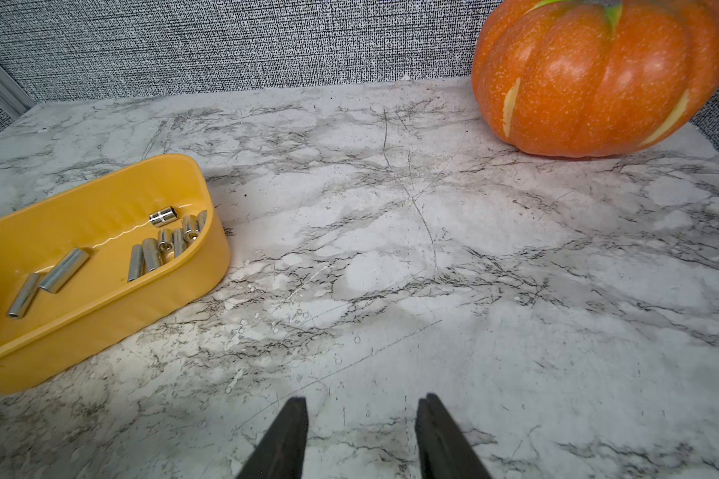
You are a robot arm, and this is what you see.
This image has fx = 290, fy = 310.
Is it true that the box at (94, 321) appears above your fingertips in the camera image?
Yes.
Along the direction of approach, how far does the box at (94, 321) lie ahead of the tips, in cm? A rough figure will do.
The box at (94, 321) is 12 cm ahead.
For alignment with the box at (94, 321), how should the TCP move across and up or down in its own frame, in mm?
The gripper should go 214 mm left and 62 mm down.
